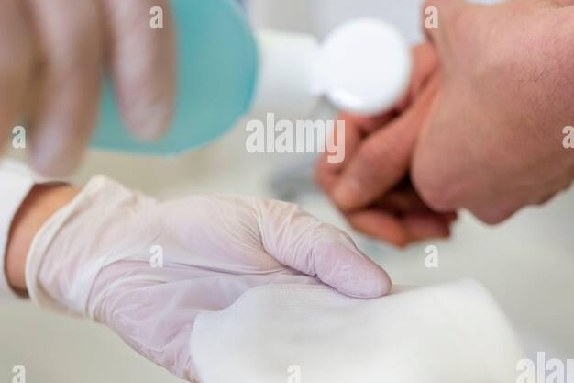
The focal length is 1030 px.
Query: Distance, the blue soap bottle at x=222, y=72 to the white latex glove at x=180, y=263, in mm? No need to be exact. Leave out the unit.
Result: 74
